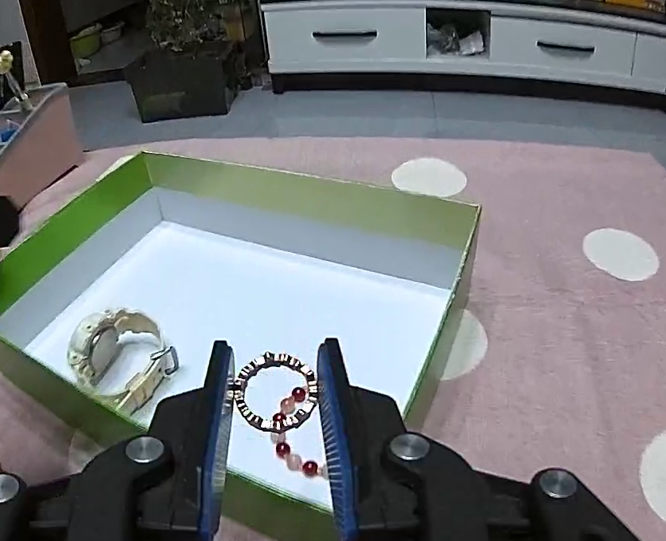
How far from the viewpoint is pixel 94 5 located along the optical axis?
2705mm

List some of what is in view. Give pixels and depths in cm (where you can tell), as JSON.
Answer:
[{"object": "ring-shaped bracelet", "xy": [275, 382]}, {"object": "pale gold watch", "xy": [118, 354], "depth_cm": 30.0}, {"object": "red bead bracelet", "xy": [297, 450]}, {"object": "pink cloth", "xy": [604, 350], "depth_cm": 28.6}]

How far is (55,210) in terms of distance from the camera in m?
0.455

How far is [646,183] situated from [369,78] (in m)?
1.501

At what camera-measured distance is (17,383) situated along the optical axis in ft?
0.888

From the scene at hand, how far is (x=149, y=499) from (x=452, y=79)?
1.885m

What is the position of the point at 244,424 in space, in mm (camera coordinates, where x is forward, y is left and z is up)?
(263, 48, -87)

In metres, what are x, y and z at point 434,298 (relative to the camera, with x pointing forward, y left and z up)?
(0.332, -0.070, -0.019)

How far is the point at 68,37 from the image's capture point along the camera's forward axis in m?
2.525

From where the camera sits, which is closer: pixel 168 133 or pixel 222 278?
pixel 222 278

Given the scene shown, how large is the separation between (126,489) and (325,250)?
0.299 m

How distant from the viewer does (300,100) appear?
178.4cm

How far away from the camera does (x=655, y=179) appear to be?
439 mm

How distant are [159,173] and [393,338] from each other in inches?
9.12

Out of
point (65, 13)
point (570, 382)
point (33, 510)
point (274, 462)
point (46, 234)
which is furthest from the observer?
point (65, 13)

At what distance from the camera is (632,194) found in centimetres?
42.0

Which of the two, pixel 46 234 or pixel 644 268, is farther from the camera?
pixel 644 268

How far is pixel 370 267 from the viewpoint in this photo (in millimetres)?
353
